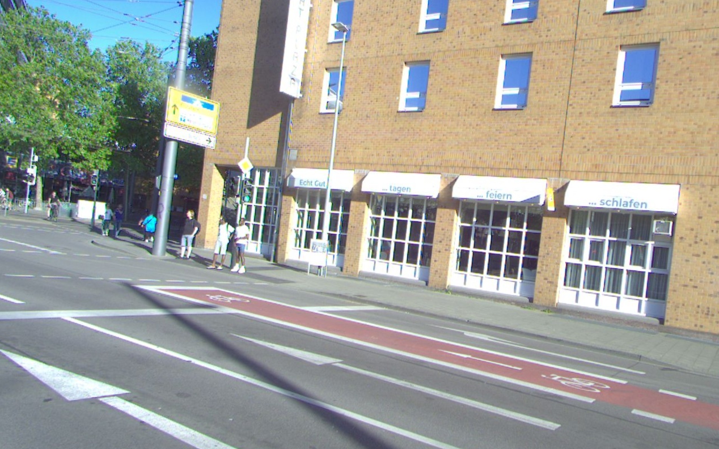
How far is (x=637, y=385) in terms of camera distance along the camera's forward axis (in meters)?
8.11

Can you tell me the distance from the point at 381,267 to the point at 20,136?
1965 inches

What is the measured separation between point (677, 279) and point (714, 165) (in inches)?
122

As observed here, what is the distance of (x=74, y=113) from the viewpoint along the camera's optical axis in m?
61.5

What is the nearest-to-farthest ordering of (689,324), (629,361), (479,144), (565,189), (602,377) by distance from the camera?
(602,377) → (629,361) → (689,324) → (565,189) → (479,144)

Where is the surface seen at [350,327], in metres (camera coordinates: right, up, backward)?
(-0.14, -1.85, -10.39)

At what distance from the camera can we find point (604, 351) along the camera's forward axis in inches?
440

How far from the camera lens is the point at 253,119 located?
2582cm

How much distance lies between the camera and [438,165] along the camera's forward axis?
19532 millimetres

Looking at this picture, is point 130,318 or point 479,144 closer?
point 130,318

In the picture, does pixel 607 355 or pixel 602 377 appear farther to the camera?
pixel 607 355

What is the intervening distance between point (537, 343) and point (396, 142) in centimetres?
1088

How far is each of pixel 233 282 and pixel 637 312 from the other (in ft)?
38.3

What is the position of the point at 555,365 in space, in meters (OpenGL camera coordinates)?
(3.27, -2.26, -8.92)

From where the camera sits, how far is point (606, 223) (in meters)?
16.2

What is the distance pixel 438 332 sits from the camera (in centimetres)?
1127

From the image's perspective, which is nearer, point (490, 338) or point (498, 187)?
point (490, 338)

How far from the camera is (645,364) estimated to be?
10.3 metres

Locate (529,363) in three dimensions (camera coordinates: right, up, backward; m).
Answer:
(2.76, -2.18, -8.76)

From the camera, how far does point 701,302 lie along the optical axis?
14061 mm

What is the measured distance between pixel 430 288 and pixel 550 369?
10.8 metres

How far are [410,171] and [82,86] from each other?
53.1 metres

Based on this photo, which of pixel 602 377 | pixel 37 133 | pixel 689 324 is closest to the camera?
pixel 602 377
